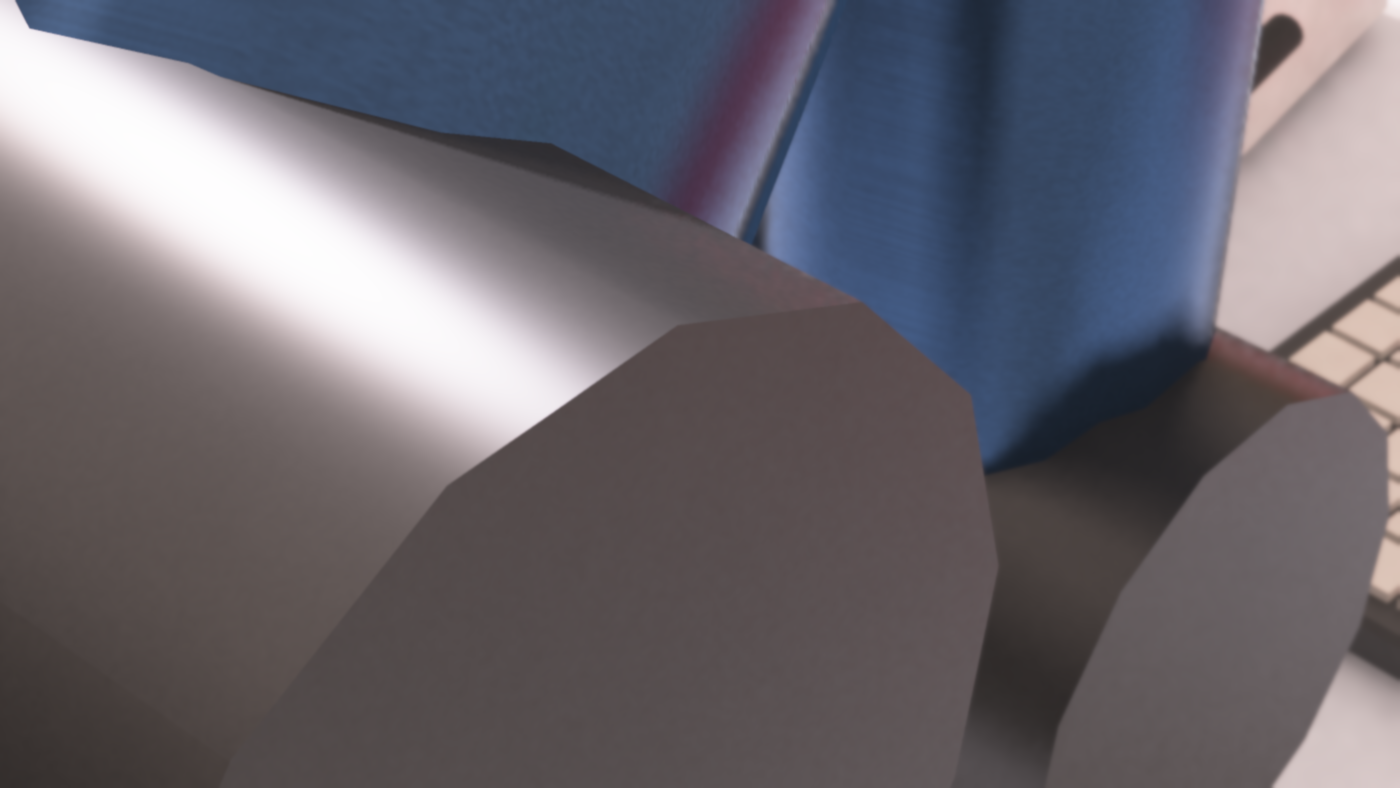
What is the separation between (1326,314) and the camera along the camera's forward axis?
0.89 meters

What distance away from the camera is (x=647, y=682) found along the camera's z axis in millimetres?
260

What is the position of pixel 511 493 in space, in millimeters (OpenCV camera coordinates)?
(-14, 7, 234)

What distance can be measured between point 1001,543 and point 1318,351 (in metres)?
0.36

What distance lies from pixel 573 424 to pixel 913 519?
0.05 meters

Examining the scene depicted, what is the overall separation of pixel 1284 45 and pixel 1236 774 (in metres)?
0.31

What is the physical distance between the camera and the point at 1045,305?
522 millimetres

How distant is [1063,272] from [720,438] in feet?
0.89

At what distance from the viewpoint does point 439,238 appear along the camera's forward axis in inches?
9.87

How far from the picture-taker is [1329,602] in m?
0.59

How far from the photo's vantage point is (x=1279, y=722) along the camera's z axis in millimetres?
601

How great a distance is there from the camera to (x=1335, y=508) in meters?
0.58

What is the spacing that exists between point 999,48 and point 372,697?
0.924ft

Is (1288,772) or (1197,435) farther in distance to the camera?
(1288,772)

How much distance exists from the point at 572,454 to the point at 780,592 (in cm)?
3.8

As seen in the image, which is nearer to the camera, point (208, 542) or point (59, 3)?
point (208, 542)

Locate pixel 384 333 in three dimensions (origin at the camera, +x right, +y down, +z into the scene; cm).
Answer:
(-2.3, -0.4, 24.2)

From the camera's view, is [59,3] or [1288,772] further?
[1288,772]

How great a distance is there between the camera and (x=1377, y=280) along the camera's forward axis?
2.949 feet

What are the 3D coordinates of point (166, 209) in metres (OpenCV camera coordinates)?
(-0.042, -0.014, 0.254)

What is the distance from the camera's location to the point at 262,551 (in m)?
0.23

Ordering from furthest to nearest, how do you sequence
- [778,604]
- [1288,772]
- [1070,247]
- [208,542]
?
[1288,772] → [1070,247] → [778,604] → [208,542]

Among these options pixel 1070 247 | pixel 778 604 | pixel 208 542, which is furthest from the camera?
pixel 1070 247
